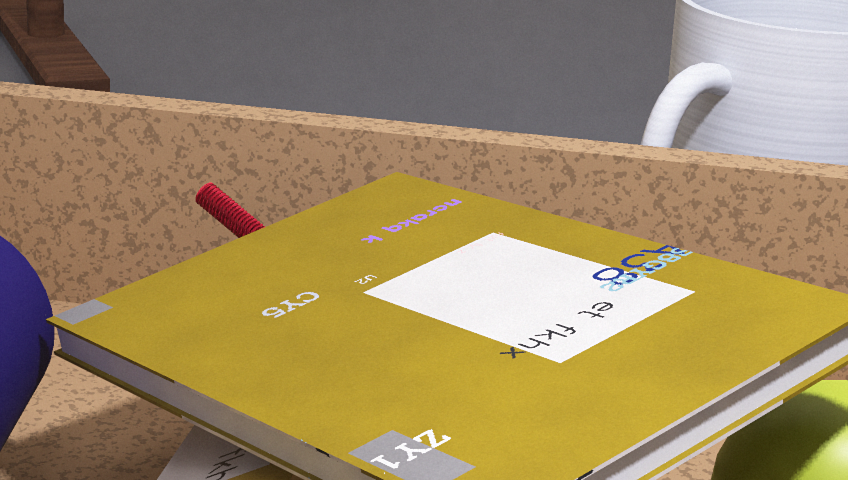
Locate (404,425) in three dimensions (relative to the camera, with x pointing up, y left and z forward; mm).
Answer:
(-40, 4, 404)

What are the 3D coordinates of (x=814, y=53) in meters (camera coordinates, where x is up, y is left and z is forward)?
(0.061, -0.127, 0.605)

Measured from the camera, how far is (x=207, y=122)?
607 millimetres

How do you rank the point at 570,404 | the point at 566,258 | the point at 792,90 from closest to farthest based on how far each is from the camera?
the point at 570,404 < the point at 566,258 < the point at 792,90

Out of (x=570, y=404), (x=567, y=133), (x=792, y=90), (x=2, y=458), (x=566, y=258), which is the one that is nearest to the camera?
(x=570, y=404)

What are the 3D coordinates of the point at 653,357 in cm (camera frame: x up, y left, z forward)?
(-2.6, -5.1, 41.6)

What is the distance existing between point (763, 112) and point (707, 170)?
1.83 inches

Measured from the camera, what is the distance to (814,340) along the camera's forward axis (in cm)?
41.2

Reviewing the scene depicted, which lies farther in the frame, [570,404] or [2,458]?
[2,458]

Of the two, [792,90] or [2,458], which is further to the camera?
[792,90]

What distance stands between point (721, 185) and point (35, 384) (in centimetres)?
22.2

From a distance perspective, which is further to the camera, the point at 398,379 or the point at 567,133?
the point at 567,133

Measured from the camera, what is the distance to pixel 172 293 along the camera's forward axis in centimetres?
49.4

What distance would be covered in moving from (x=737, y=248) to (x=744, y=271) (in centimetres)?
13.9

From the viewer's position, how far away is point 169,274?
0.507 metres

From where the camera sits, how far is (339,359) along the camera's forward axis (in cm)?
44.0

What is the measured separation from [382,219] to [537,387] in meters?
0.123

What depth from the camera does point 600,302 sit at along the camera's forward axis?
17.63 inches

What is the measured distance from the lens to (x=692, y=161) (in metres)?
0.584

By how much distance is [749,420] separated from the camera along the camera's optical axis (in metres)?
0.403

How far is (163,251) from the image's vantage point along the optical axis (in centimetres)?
62.6

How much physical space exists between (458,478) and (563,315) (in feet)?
0.253
